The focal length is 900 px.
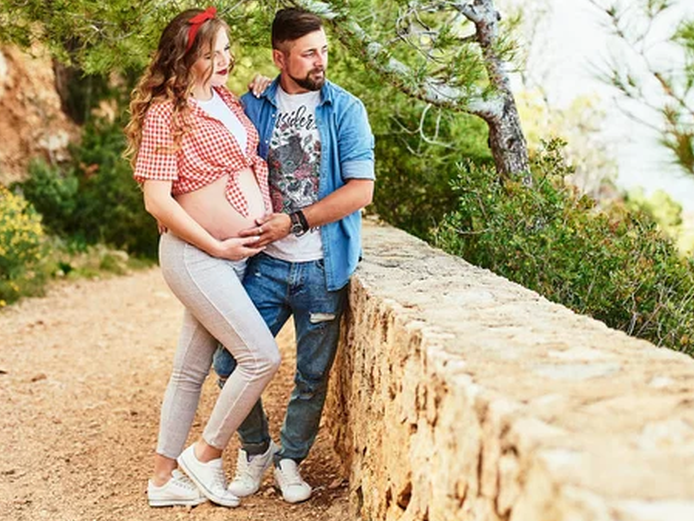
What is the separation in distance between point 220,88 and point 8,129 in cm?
735

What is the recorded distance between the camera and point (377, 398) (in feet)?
10.9

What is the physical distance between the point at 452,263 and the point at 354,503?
1256 mm

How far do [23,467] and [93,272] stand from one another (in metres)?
5.33

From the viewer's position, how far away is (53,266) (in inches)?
357

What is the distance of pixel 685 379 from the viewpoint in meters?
2.07

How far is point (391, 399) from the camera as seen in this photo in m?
3.06

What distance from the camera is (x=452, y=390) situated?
87.5 inches

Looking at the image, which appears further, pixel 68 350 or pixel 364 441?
pixel 68 350

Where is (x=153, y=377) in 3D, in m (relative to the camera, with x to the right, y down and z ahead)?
(-1.29, 0.79, 6.09)

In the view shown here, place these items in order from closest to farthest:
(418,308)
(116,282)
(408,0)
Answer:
(418,308)
(408,0)
(116,282)

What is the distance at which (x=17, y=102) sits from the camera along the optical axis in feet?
34.2

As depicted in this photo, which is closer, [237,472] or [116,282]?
[237,472]

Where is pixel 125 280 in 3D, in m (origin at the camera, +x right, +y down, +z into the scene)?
(-2.35, 0.21, 9.70)

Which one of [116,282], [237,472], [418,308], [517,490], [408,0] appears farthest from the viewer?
[116,282]

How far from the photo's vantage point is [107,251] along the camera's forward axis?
10.4m

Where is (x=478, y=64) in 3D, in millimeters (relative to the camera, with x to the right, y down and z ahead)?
(708, -1058, 4823)

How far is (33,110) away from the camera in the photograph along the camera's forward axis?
10620 millimetres

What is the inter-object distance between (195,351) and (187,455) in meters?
0.45

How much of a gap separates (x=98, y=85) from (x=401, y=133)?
614 centimetres

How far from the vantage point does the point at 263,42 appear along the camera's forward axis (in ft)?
15.7

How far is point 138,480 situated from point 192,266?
1.34 metres

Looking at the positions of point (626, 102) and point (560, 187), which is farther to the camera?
point (560, 187)
